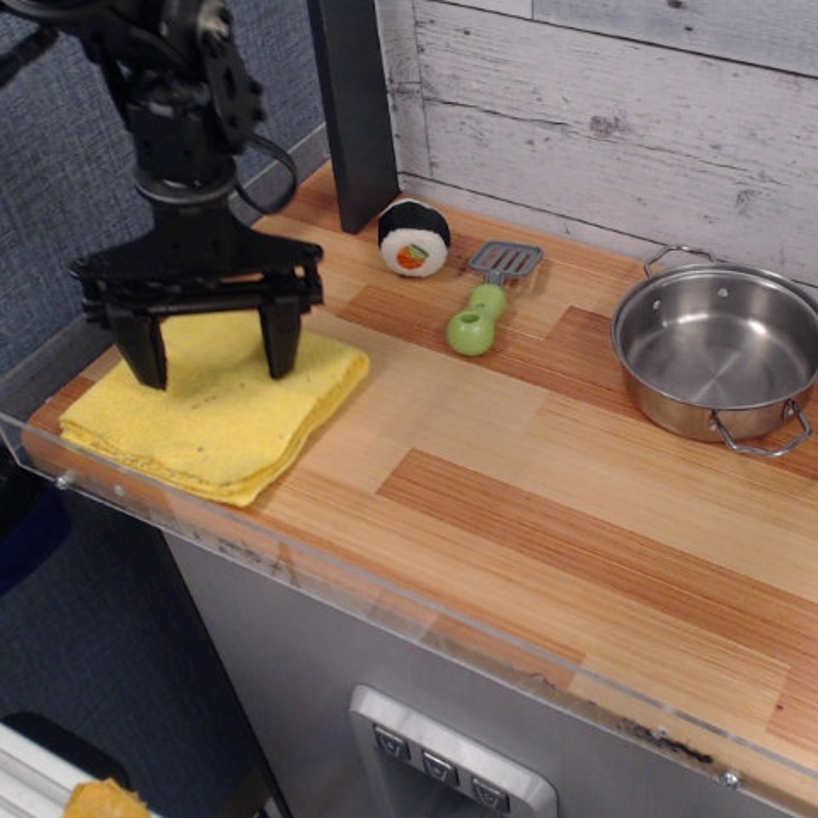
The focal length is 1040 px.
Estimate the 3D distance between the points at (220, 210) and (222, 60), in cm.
6.6
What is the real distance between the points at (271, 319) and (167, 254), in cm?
5.4
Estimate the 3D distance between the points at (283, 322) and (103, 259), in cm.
7.9
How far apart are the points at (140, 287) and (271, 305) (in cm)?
5.8
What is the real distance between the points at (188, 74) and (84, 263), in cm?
11.3
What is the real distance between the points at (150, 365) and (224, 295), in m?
0.05
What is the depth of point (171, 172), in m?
0.40
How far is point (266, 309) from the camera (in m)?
0.46
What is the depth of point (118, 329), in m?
0.45
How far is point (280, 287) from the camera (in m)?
0.46
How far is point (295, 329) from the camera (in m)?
0.47
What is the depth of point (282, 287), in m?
0.46
